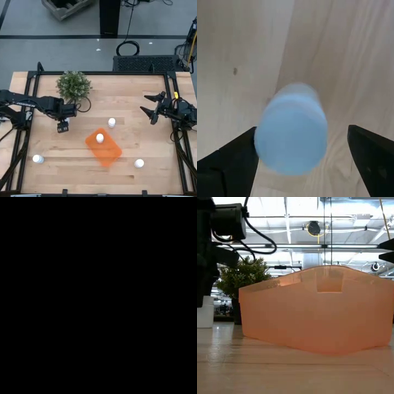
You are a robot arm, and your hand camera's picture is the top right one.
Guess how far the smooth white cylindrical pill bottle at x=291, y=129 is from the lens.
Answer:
approx. 8.1 cm
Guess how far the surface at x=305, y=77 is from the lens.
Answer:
approx. 14.9 cm
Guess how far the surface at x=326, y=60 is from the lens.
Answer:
approx. 14.5 cm
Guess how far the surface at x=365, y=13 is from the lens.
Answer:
approx. 13.6 cm
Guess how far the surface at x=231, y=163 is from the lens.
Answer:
approx. 6.3 cm
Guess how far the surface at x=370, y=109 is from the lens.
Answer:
approx. 15.2 cm
